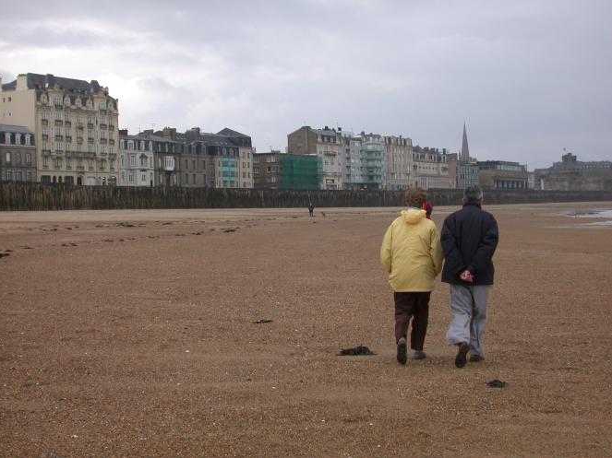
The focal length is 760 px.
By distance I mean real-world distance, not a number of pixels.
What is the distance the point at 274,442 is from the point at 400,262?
9.61ft

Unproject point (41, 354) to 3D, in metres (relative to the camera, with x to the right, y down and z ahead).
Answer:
(-2.89, 1.37, 8.26)

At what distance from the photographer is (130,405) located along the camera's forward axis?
6.31m

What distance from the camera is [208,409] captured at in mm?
6202

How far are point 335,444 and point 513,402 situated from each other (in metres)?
1.83

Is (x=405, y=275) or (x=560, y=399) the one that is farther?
(x=405, y=275)

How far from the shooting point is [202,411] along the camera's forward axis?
615 centimetres

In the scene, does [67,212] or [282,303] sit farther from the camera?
[67,212]

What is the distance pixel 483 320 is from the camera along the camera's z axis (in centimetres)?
774

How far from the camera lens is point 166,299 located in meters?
12.5

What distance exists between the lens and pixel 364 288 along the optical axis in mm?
14132

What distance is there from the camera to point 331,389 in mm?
6800

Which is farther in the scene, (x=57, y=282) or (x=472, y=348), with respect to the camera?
(x=57, y=282)

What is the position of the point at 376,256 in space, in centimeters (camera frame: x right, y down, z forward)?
(201, 79, 2169)

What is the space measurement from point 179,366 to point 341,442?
2807 mm

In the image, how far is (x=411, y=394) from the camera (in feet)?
21.6

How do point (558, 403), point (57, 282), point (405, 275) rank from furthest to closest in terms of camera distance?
point (57, 282), point (405, 275), point (558, 403)

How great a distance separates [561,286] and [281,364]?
8375 millimetres

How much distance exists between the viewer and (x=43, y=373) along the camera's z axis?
24.2 ft

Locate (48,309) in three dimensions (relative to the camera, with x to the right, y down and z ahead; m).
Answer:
(-3.88, 1.21, 11.39)

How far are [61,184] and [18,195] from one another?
4.73 meters

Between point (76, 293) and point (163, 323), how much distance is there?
3.62 metres

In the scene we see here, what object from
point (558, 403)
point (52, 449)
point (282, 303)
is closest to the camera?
point (52, 449)
